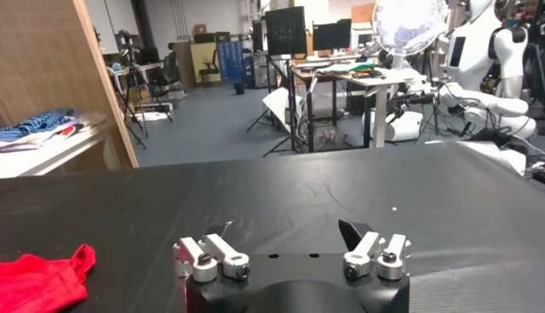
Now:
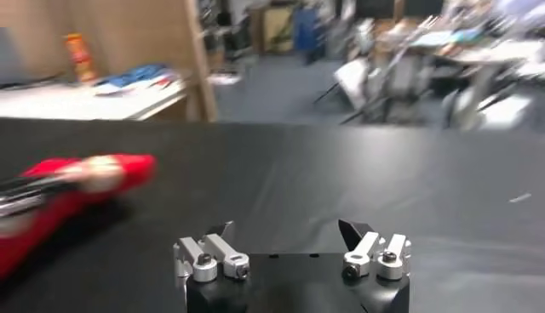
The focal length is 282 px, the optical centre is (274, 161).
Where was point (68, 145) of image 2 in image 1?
out of view
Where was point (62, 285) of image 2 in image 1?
out of view
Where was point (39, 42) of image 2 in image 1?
out of view
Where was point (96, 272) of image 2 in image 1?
out of view
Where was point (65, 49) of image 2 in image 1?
out of view
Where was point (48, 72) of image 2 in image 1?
out of view
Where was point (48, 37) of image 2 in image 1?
out of view
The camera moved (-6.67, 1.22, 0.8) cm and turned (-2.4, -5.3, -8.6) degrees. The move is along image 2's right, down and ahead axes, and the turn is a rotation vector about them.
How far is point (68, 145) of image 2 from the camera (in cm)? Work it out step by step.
In image 1: out of view, so can't triangulate
Estimated depth ~ 62.5 cm
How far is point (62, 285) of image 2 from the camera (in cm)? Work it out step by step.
In image 1: out of view, so can't triangulate
Estimated depth ~ 29.9 cm
